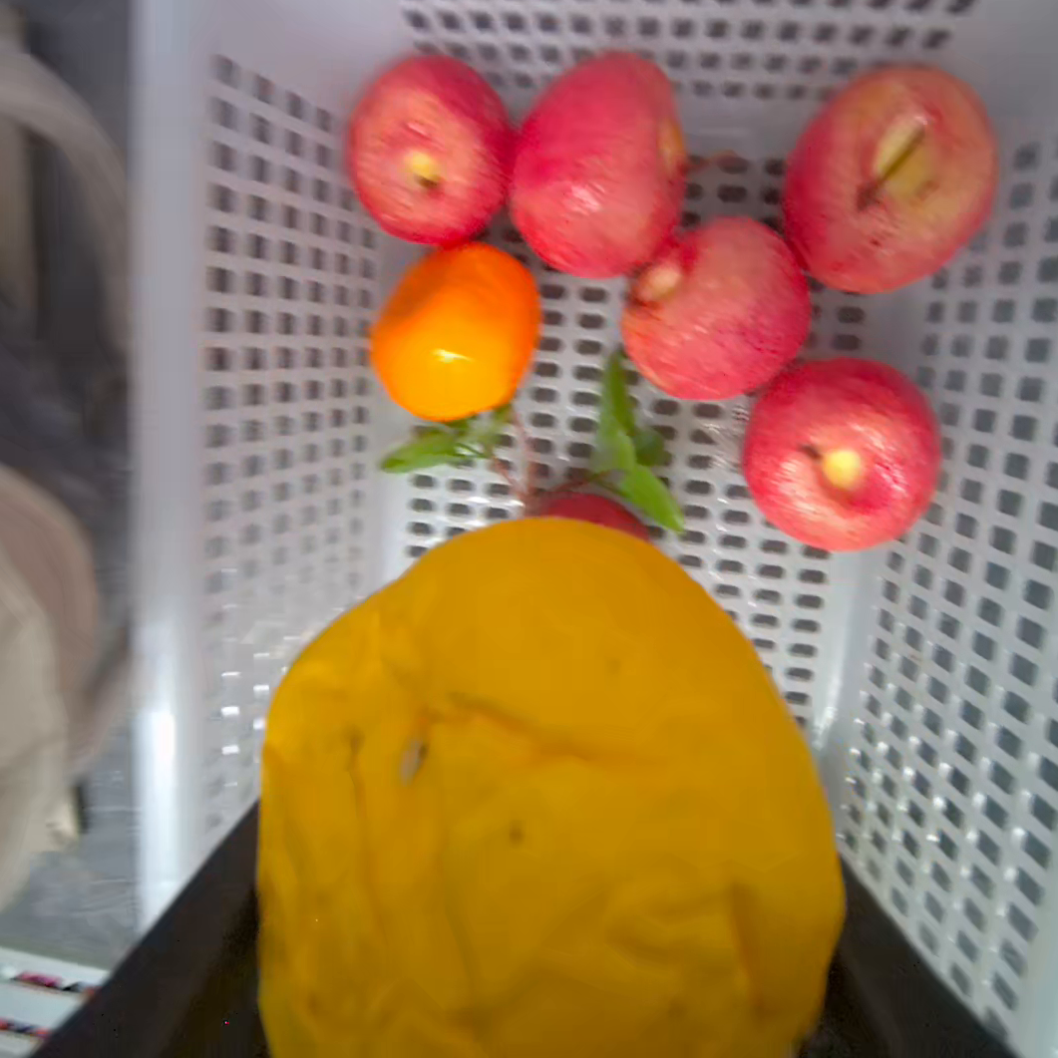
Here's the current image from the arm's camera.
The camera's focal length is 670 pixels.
With col = int(2 * x / width), which index would the white basket near column 983, row 661 get, column 1 or column 0?
Options: column 0 | column 1
column 1
Setting something down next to the red apple near column 890, row 167 but not between the red apple near column 890, row 167 and the orange fruit near column 459, row 324, which side of the red apple near column 890, row 167 should it go, right or left?
Options: left | right
right
With focus locked on the orange fruit near column 459, row 324, does the yellow fruit near column 465, row 740 sit in front of the focus or behind the focus?
Options: in front of the focus | behind the focus
in front of the focus
Applying a synthetic depth-of-field filter focused right near the lens, which would lose less detail, the yellow fruit near column 465, row 740 or the red apple near column 890, row 167?
Options: the yellow fruit | the red apple
the yellow fruit
Trimming the image from the top edge downward, which of the yellow fruit near column 465, row 740 or the red apple near column 890, row 167 stays visible longer?
Options: the red apple | the yellow fruit
the yellow fruit
Which side of centre would the red apple near column 890, row 167 appear on in a copy of this photo wrongly mirrored left-to-right twice, left or right?
Options: right | left
right
